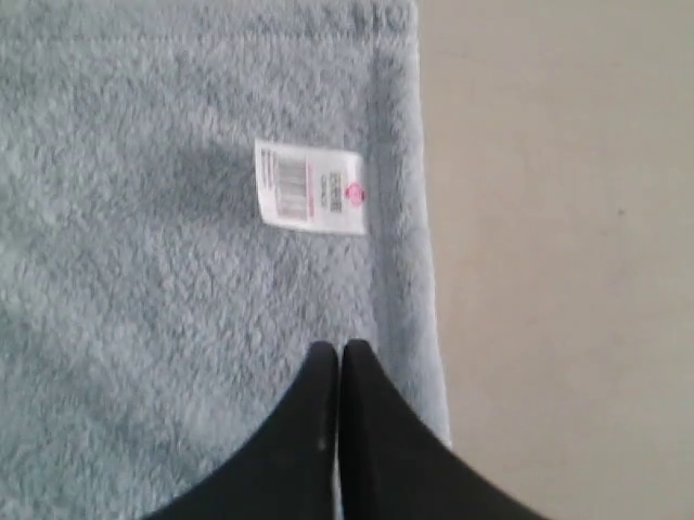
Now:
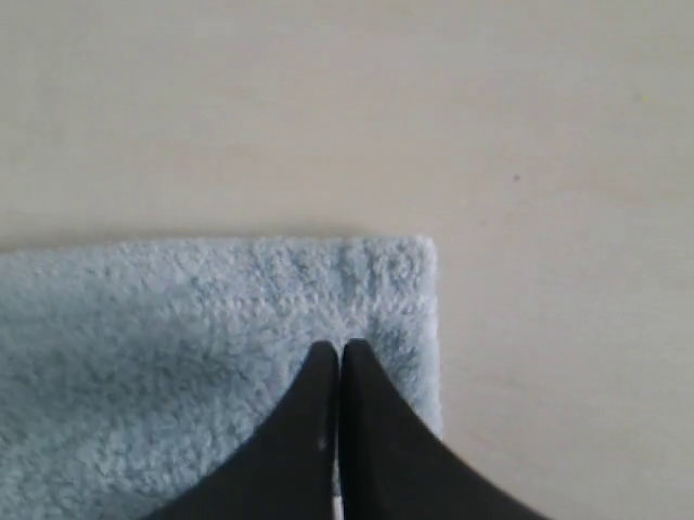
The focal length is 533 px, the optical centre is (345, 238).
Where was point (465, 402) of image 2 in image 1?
[433, 77]
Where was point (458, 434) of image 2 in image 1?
[429, 95]
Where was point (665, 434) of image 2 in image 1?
[567, 97]
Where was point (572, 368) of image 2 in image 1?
[502, 57]
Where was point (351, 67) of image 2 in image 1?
out of view
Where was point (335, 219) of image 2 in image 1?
out of view
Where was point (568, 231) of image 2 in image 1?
out of view
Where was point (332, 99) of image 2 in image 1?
out of view
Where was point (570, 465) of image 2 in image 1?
[504, 114]
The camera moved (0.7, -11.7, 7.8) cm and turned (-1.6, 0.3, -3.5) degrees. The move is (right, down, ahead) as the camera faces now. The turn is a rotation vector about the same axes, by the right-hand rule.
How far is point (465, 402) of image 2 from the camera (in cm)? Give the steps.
In image 1: (433, 77)
Lens distortion: small
Corrected for the turn = (433, 77) rotated by (1.6, -0.3, 3.5) degrees = (441, 66)
Parallax in y = 66 - 402 = -336 px
Pixels from centre = 66 - 238 = -172 px
Depth = (focal length * move down - pixels from centre * move ahead) / parallax = (533 * (-11.7) - (-172) * 7.8) / (-336) = (-6236.1 - (-1341.6)) / (-336) = -4894.5 / (-336) = 14.6 cm
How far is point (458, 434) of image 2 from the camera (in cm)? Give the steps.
In image 1: (429, 95)
Lens distortion: small
Corrected for the turn = (429, 95) rotated by (1.6, -0.3, 3.5) degrees = (436, 84)
Parallax in y = 84 - 434 = -350 px
Pixels from centre = 84 - 238 = -154 px
Depth = (focal length * move down - pixels from centre * move ahead) / parallax = (533 * (-11.7) - (-154) * 7.8) / (-350) = (-6236.1 - (-1201.2)) / (-350) = -5034.9 / (-350) = 14.4 cm
